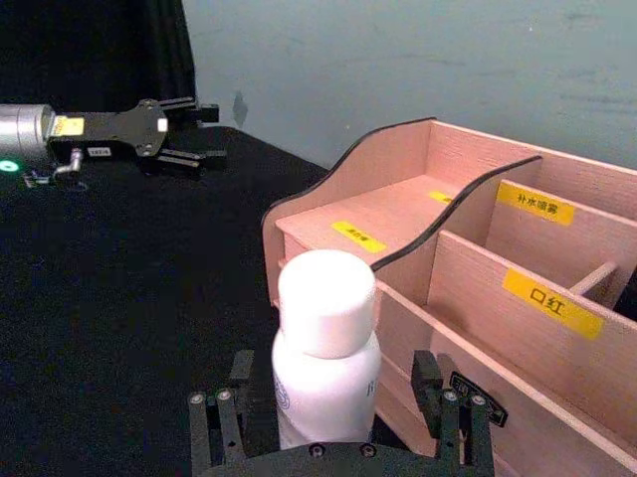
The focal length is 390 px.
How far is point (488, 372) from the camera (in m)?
0.173
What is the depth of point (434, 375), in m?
0.147
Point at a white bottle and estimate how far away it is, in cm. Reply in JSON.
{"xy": [325, 352], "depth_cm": 13.7}
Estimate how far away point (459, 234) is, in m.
0.264
